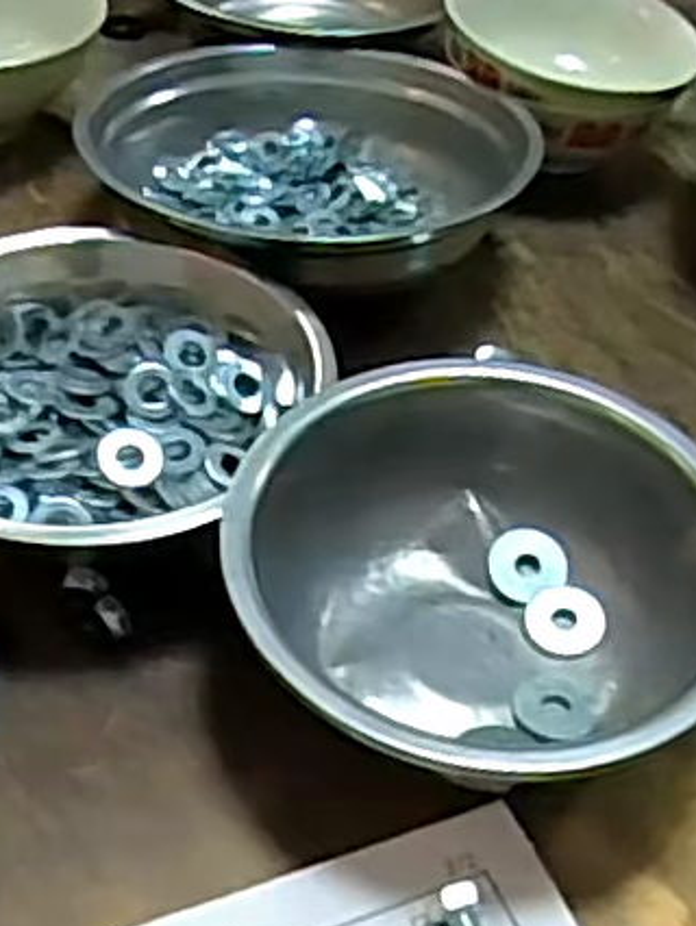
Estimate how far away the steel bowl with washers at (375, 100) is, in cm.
65.0
